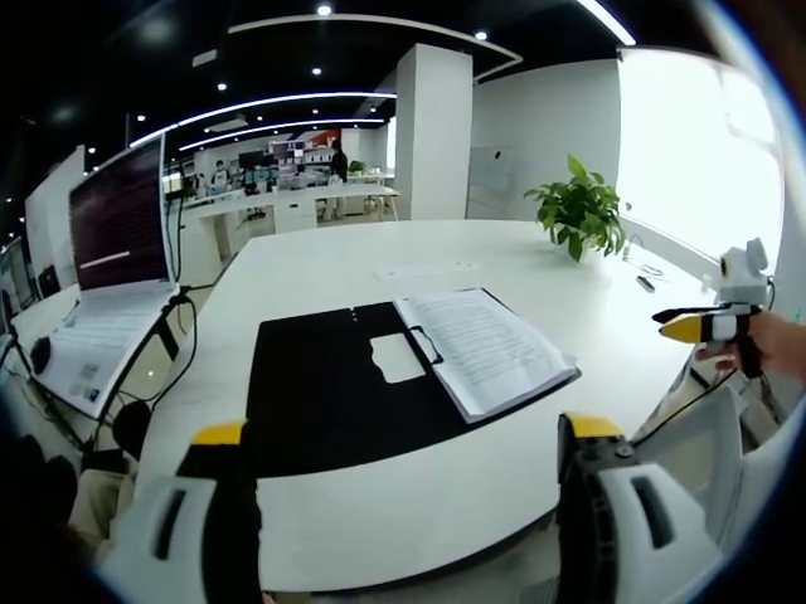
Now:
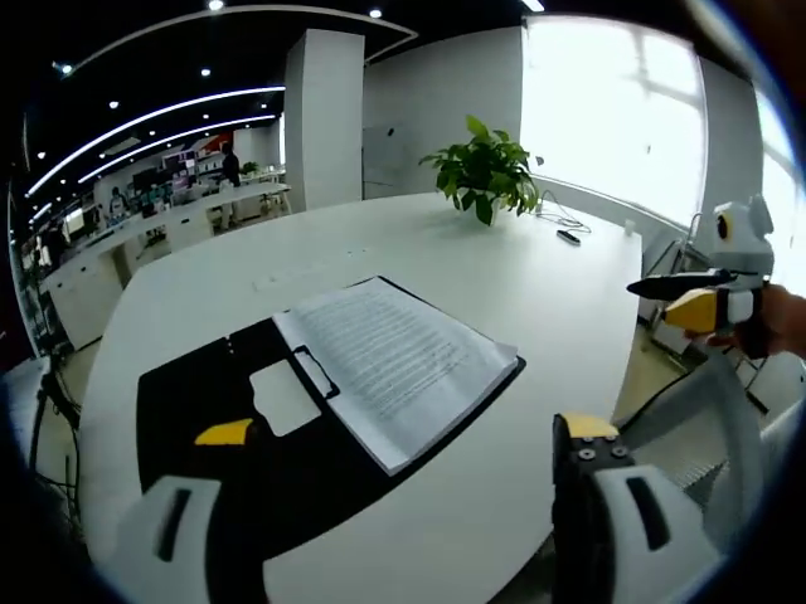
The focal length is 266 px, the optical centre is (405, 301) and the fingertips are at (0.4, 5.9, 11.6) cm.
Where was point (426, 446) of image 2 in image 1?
[498, 408]
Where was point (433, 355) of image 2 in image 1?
[515, 351]
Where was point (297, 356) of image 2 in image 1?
[413, 332]
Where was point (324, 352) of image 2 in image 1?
[434, 333]
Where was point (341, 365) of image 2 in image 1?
[447, 344]
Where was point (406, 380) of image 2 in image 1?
[493, 362]
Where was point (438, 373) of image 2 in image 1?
[516, 363]
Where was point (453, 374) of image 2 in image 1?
[527, 366]
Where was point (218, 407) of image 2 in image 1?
[339, 356]
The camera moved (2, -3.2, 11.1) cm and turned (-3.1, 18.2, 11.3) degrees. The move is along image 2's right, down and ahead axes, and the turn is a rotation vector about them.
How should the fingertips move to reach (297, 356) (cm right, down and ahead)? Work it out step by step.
In image 1: (413, 332)
Lens distortion: too large to triangulate
Estimated depth ≈ 31.3 cm
Right of the camera ≈ -13.7 cm
Down from the camera ≈ 7.0 cm
Offset = (right, down, depth) - fingertips = (-13.7, 7.0, 31.3) - (0.4, 5.9, 11.6) = (-14.1, 1.1, 19.7) cm
Is that point where the fingertips would close? no
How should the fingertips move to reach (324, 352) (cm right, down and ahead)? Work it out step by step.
In image 1: (434, 333)
Lens distortion: too large to triangulate
Estimated depth ≈ 31.7 cm
Right of the camera ≈ -10.2 cm
Down from the camera ≈ 6.4 cm
Offset = (right, down, depth) - fingertips = (-10.2, 6.4, 31.7) - (0.4, 5.9, 11.6) = (-10.6, 0.5, 20.1) cm
Is that point where the fingertips would close? no
